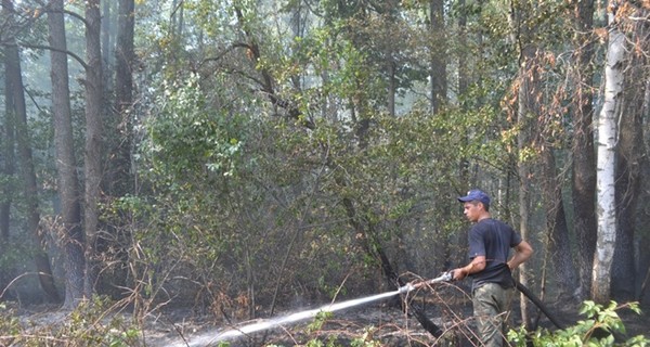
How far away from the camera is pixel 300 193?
29.1 ft

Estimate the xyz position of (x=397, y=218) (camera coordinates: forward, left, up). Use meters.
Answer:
(9.52, -1.13, -0.70)

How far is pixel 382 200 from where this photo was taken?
9180mm

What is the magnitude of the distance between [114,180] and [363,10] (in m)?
7.59

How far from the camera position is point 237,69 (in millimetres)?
9953

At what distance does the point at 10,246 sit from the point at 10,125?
12.2ft

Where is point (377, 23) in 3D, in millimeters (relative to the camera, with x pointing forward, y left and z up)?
(13117, -1132, 3232)

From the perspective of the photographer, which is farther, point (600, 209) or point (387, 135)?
point (387, 135)

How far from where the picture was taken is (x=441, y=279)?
5.67 meters

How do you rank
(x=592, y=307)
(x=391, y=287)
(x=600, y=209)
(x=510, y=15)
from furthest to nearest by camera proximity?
(x=391, y=287) > (x=510, y=15) > (x=600, y=209) > (x=592, y=307)

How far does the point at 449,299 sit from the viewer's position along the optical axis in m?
10.6

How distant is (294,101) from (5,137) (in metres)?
14.3

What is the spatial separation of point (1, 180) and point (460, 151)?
14210 mm

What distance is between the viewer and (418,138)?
9.46m

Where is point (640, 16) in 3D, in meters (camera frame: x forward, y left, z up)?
(6.60, -3.42, 1.70)

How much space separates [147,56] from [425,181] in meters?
6.64

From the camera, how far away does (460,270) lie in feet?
18.4

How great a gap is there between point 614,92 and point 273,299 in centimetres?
510

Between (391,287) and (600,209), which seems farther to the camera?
(391,287)

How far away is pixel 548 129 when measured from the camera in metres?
8.04

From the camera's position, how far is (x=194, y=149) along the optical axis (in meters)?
8.09

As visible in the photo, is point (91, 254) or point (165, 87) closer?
point (165, 87)

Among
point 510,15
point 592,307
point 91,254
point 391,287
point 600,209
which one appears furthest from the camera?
point 91,254
